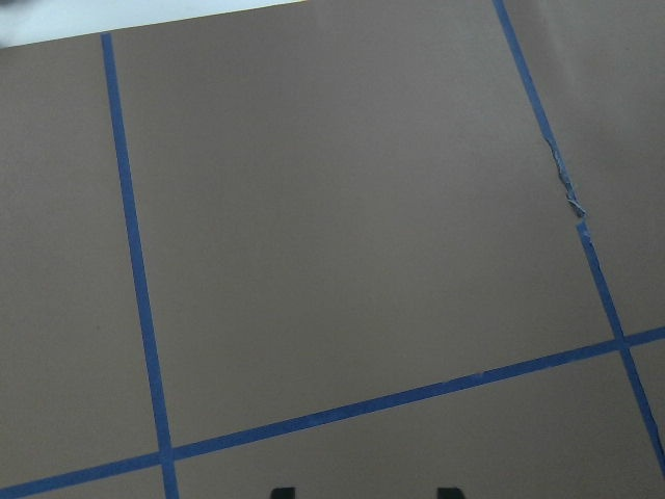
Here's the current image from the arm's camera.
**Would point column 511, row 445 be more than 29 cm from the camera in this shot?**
Yes.

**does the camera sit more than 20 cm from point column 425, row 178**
Yes.

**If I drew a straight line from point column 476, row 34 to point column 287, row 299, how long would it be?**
33.0 cm.

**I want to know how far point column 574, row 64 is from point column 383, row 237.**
27.3 cm.

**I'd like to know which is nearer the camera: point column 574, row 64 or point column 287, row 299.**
Point column 287, row 299.

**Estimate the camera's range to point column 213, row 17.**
47.8 cm.

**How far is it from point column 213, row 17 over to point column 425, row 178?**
26.3 cm.

